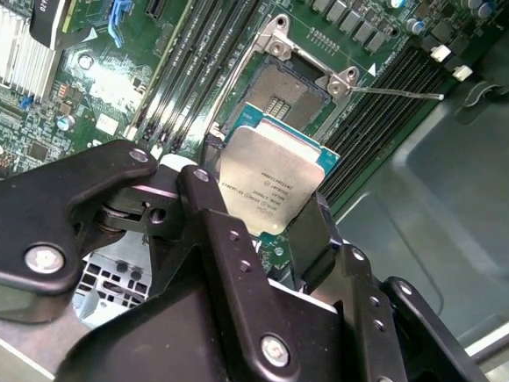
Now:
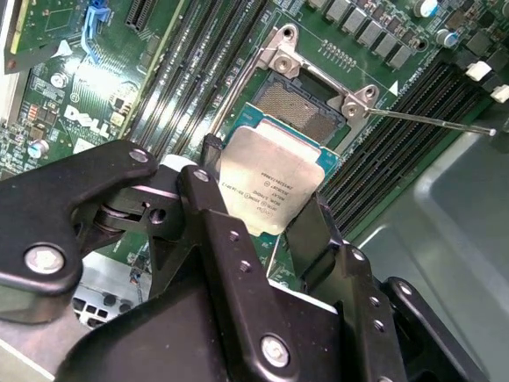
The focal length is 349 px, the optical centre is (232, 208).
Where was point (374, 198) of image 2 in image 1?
[357, 168]
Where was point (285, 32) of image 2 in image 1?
[279, 21]
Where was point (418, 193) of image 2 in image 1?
[396, 164]
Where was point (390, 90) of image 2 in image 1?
[368, 71]
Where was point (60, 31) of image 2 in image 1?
[94, 17]
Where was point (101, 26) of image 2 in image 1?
[123, 15]
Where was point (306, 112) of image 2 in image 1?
[297, 90]
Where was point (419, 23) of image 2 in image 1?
[392, 13]
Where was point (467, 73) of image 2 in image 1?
[431, 55]
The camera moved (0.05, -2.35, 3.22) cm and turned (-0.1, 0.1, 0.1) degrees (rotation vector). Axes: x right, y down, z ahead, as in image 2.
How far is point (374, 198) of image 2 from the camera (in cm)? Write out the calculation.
In image 1: (357, 168)
Lens distortion: small
With the camera's turn undone = (357, 168) rotated by (0.1, -0.1, -0.1) degrees = (356, 167)
Disparity in y = 167 - 198 = -31 px
Pixels from centre = 167 - 208 = -41 px
Depth = (focal length * move down - pixels from centre * move ahead) / disparity = (349 * (-2.35) - (-41) * 3.22) / (-31) = (-820.15 - (-132.02)) / (-31) = -688.13 / (-31) = 22.2 cm
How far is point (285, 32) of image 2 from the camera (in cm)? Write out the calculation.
In image 1: (279, 21)
Lens distortion: small
With the camera's turn undone = (279, 21) rotated by (0.1, -0.1, -0.1) degrees = (278, 20)
Disparity in y = 20 - 32 = -12 px
Pixels from centre = 20 - 208 = -188 px
Depth = (focal length * move down - pixels from centre * move ahead) / disparity = (349 * (-2.35) - (-188) * 3.22) / (-12) = (-820.15 - (-605.36)) / (-12) = -214.79 / (-12) = 17.9 cm
